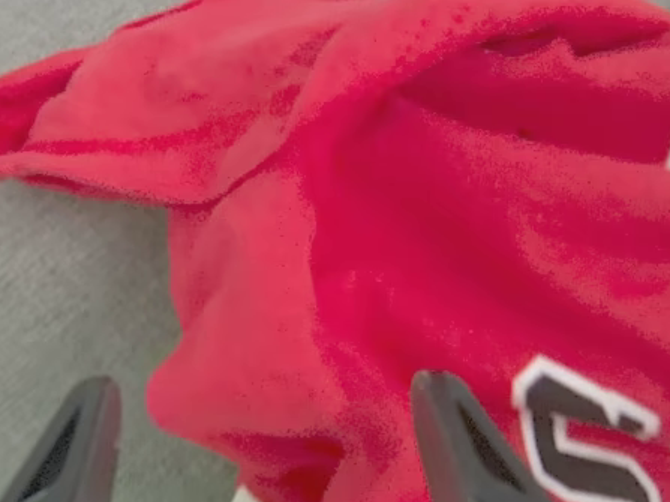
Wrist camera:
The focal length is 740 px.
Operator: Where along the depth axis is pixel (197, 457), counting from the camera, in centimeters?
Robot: Depth: 17.2 centimeters.
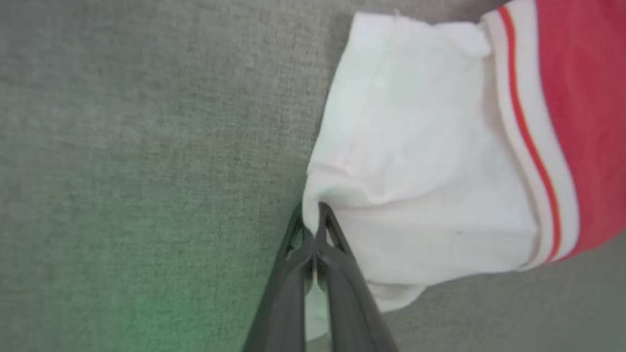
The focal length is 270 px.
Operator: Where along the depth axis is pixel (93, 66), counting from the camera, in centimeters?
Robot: Depth: 8.5 centimeters.
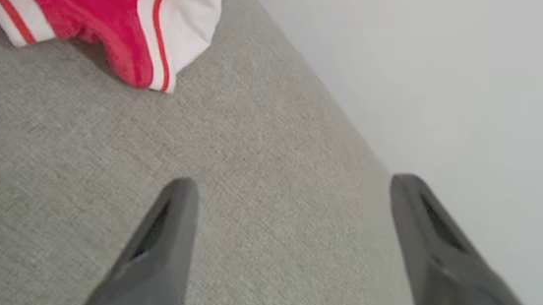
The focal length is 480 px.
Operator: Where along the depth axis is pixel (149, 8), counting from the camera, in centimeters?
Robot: Depth: 24.4 centimeters.
